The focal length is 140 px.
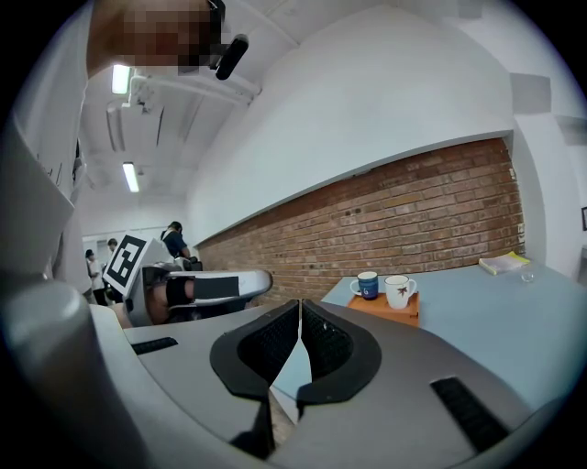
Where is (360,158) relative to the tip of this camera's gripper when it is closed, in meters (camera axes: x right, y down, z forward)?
(0.340, -0.465, 0.564)

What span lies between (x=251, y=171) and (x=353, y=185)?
979 mm

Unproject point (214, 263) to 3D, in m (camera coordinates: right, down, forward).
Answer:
(-1.817, 0.640, 2.648)

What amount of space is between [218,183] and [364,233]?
79.23 inches

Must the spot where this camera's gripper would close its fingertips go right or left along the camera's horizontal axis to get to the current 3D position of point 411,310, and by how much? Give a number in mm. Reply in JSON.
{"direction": "right", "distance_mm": 338}

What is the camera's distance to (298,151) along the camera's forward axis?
0.915 meters

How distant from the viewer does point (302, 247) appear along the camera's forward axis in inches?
45.34

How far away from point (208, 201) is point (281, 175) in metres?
1.817

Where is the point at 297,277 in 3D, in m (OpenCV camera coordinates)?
(-0.019, 0.395, 1.218)

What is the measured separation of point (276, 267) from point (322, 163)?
3.409ft

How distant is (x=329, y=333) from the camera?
0.072 meters

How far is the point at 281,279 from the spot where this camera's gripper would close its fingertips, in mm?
1334

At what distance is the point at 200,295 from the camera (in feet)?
0.347

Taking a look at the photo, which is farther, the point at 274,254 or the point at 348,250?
the point at 274,254

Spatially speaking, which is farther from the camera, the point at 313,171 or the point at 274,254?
the point at 274,254

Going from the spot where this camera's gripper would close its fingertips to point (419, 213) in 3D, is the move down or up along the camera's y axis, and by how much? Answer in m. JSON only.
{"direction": "up", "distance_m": 0.161}

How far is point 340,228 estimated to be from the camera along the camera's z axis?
0.932 meters

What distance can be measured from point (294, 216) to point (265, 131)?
85.9 centimetres

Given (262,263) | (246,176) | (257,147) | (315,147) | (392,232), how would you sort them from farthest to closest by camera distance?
(262,263)
(246,176)
(257,147)
(315,147)
(392,232)

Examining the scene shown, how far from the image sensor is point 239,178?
1.426 meters

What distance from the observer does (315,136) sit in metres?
0.818

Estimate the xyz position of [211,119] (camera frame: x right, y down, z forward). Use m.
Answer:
(-1.355, -1.749, 1.560)

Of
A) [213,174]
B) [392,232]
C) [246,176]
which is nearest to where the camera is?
[392,232]

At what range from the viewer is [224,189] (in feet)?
5.581

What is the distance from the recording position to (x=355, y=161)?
69.2cm

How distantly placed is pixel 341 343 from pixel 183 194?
4.798 m

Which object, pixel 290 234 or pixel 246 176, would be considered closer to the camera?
pixel 290 234
